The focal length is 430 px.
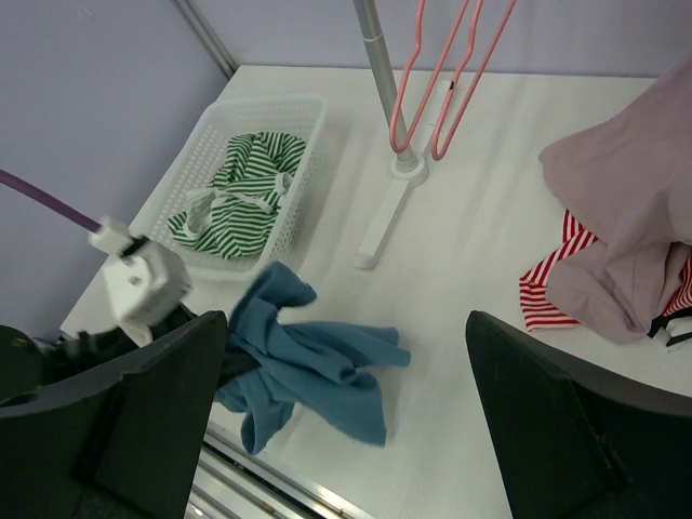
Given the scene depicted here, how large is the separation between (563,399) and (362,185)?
2.123ft

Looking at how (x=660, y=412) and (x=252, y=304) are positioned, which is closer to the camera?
(x=660, y=412)

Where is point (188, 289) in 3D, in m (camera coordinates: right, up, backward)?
(-0.111, -0.017, -0.291)

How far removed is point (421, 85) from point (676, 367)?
587 mm

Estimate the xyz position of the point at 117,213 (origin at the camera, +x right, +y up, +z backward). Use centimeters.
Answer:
(-49.2, 10.7, -88.8)

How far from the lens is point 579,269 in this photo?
504 millimetres

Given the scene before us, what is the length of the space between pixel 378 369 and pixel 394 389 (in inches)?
1.31

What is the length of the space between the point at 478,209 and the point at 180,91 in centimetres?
72.4

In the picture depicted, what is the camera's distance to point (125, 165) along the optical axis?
0.879 m

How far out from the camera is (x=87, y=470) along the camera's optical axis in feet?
0.233

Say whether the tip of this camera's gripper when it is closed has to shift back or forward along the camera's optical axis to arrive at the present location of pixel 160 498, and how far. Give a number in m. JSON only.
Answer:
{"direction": "back", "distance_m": 0.051}

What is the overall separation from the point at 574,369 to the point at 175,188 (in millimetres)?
741

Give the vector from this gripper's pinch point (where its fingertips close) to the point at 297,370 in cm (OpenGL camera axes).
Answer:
(-4.6, -7.8, -23.9)

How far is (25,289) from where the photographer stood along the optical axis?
77.3 cm

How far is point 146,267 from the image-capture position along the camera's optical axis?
0.271 metres

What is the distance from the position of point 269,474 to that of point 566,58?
2.447 ft

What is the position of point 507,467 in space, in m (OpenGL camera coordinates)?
(0.042, -0.055, -0.113)

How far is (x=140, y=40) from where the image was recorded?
32.92 inches

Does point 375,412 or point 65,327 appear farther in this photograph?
point 65,327

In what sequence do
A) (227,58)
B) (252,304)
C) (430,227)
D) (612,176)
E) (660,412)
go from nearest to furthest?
1. (660,412)
2. (252,304)
3. (612,176)
4. (430,227)
5. (227,58)

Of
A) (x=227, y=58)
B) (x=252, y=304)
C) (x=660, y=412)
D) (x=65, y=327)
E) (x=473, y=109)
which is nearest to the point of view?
(x=660, y=412)

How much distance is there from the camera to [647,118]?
52.4cm

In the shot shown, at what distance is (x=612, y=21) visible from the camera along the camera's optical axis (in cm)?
57.8

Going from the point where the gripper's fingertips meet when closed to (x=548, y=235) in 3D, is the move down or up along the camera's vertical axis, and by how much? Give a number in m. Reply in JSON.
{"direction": "up", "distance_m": 0.058}

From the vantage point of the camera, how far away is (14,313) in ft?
2.523

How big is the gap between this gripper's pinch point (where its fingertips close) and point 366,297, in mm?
462
